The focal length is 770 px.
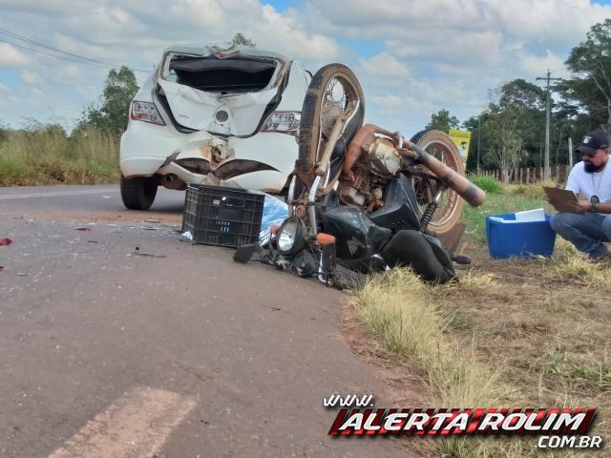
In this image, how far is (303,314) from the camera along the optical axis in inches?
172

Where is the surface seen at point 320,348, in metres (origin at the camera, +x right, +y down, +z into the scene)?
(0.07, 0.58, 3.77)

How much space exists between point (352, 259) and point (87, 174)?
14002mm

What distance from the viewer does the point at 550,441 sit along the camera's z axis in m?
2.89

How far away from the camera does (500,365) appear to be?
3.99 m

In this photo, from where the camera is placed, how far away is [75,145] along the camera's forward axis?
20.4 m

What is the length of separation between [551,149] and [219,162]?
238 ft

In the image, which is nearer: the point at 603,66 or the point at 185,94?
the point at 185,94

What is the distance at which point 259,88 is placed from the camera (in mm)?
9086

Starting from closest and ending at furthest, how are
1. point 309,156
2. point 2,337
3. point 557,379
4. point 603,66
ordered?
point 2,337, point 557,379, point 309,156, point 603,66

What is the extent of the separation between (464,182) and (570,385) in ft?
11.3

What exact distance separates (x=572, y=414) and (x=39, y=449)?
2.05 m

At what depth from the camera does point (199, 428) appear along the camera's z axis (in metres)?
2.65

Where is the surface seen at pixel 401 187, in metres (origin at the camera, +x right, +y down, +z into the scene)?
(0.80, -0.35, 6.46)

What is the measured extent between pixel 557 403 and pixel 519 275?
3.92m

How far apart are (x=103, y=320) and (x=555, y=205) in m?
5.58

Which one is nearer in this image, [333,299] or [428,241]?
[333,299]

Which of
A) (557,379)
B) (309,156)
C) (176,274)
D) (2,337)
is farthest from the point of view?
(309,156)

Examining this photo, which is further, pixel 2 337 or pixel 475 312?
pixel 475 312

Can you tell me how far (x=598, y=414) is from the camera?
3258 mm

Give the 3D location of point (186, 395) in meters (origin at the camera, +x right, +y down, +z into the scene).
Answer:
(-0.44, 0.62, 2.89)

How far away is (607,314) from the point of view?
17.6 feet

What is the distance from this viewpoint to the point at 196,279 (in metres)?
4.62
